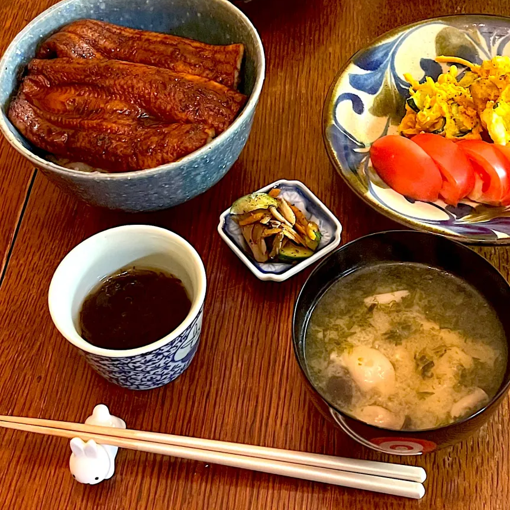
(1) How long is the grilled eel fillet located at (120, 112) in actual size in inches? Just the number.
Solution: 5.0
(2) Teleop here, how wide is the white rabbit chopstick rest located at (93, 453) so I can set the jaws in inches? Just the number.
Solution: 0.9
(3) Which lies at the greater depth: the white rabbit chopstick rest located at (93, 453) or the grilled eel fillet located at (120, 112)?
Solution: grilled eel fillet
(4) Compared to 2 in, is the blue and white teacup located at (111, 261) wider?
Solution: Yes
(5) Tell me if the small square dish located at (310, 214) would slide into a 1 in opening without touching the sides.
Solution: No
